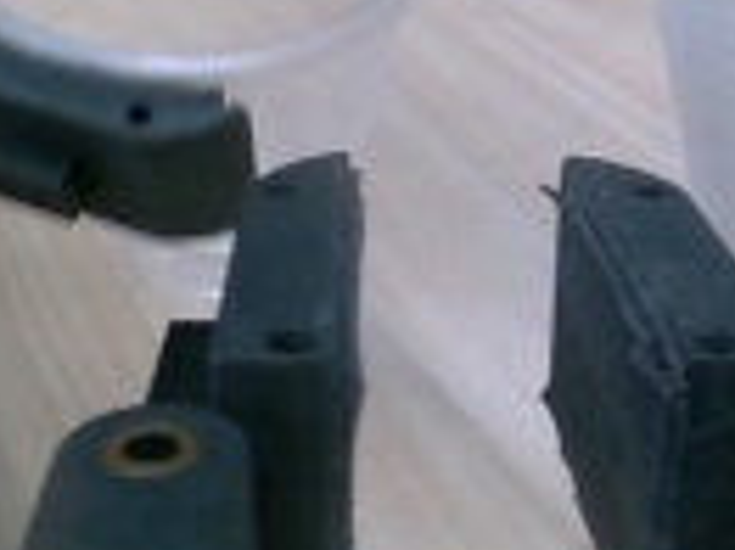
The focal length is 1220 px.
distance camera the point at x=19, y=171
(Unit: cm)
It's 14.4 centimeters away.
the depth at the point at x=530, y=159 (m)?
About 0.277 meters from the camera.
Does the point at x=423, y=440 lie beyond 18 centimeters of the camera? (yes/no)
yes
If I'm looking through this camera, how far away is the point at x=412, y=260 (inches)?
It's about 10.7 inches away.
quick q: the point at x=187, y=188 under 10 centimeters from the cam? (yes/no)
no
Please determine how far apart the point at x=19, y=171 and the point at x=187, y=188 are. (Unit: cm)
It comes to 2.0 centimeters.
